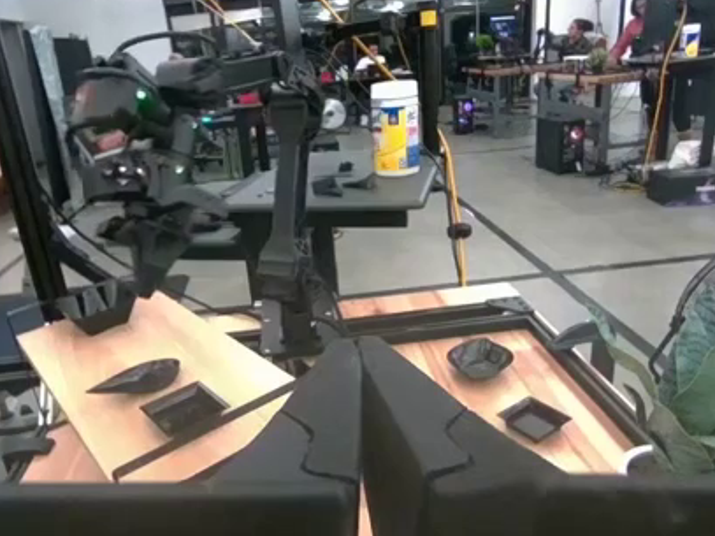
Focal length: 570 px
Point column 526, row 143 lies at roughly 6494 millimetres from the camera.
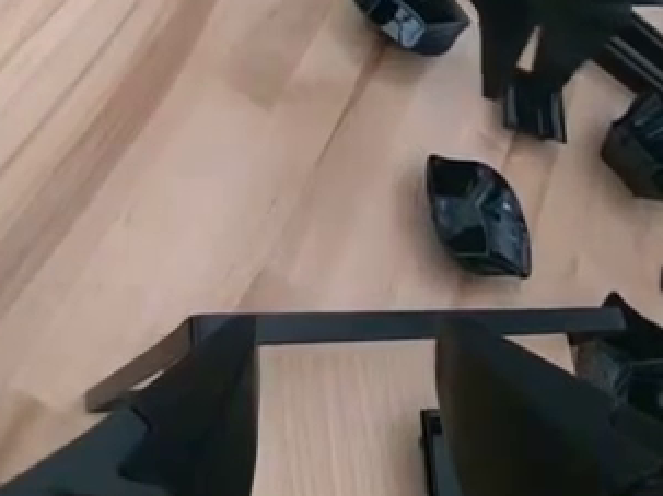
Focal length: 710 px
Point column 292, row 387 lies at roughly 275 millimetres from the camera.
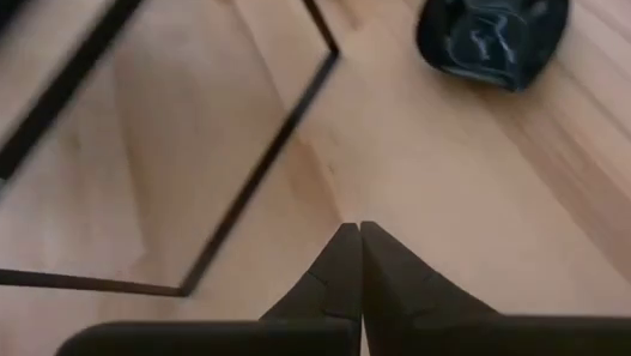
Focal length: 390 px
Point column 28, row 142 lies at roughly 140 millimetres from the camera.
